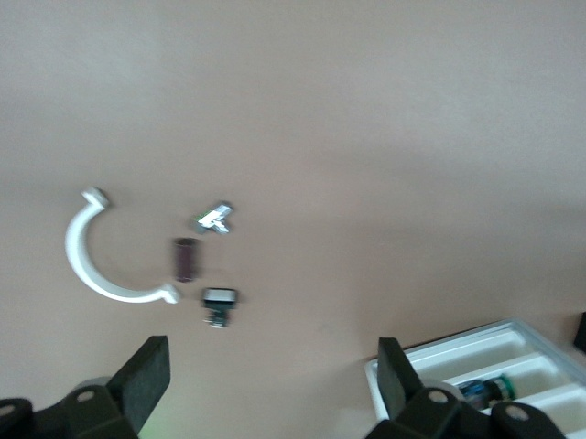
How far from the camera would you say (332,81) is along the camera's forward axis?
0.480 metres

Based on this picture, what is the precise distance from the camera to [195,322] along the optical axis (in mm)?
575

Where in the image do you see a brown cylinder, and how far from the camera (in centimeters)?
[187,260], 51.7 centimeters

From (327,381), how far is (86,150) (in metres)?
0.541

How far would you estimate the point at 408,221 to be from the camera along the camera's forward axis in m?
0.558

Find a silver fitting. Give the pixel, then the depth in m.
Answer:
[215,218], 0.507 m

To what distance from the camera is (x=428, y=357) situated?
615mm

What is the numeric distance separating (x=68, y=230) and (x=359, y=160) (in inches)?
17.03

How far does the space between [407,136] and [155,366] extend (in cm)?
47.3

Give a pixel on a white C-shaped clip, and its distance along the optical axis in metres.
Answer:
[80,257], 0.507 metres

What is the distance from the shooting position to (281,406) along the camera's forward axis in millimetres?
649

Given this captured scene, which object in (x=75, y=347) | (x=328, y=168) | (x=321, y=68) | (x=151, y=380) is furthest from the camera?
(x=75, y=347)

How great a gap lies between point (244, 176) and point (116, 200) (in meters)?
0.185

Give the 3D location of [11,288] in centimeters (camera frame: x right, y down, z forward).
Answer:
(-42.5, 9.8, 52.6)

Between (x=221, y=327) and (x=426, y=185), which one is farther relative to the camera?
(x=221, y=327)

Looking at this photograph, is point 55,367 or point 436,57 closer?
point 436,57

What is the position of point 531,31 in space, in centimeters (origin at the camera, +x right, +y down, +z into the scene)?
(32.5, -26.5, 48.6)

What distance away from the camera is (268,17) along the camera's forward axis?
448 millimetres

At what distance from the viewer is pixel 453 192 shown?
0.550 m

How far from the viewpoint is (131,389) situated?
117 mm
